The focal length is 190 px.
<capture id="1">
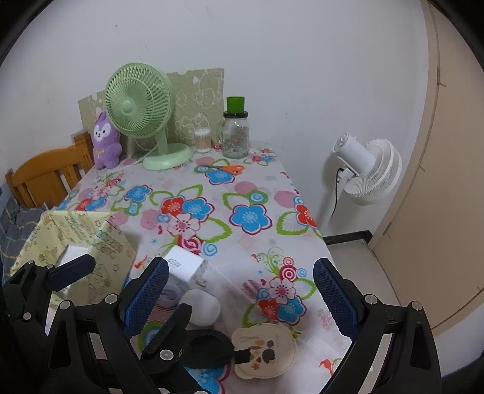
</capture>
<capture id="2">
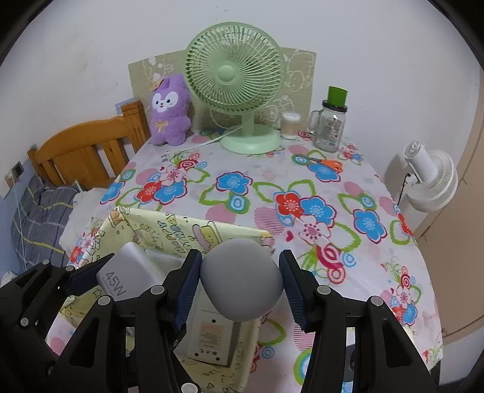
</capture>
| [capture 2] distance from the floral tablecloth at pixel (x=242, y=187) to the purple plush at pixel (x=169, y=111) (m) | 0.316 |
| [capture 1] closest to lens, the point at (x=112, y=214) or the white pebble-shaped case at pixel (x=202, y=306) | white pebble-shaped case at pixel (x=202, y=306) |
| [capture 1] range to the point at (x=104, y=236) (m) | 0.198 |
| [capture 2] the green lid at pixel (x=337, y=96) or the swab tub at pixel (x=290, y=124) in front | green lid |
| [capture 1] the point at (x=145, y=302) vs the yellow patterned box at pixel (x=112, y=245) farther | yellow patterned box at pixel (x=112, y=245) |
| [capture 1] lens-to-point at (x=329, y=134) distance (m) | 0.668 |
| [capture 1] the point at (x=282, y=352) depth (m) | 0.166 |
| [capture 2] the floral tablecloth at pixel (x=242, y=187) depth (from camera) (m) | 0.371 |
